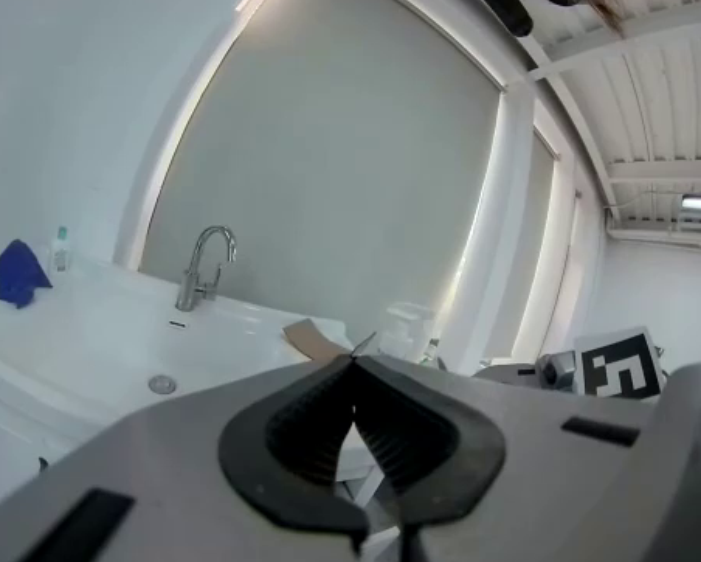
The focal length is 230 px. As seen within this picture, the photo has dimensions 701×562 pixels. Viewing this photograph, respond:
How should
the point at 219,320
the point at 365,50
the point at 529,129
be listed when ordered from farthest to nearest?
the point at 529,129
the point at 365,50
the point at 219,320

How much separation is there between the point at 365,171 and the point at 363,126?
0.21 m

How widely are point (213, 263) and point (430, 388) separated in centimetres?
90.4

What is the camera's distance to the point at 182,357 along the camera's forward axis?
20.54 inches

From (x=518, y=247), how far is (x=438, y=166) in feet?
3.45

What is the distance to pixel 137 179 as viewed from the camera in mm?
504

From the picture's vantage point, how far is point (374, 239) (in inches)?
41.91

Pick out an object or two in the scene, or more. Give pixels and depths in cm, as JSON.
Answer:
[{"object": "curved chrome tap", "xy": [188, 291], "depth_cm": 56.5}]

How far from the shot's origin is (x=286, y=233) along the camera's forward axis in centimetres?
88.7

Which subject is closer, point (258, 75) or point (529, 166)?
point (258, 75)

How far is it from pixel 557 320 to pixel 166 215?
3593mm

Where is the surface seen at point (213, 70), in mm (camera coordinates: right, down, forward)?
(-538, -783, 596)

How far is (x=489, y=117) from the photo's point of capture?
123.4 cm

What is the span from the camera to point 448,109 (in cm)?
107.5

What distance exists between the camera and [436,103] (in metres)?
1.03

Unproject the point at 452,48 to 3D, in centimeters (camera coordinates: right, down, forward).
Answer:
(67.0, -146.2, 98.4)

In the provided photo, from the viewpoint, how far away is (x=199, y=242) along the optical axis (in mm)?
545

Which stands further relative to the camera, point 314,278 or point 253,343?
point 314,278
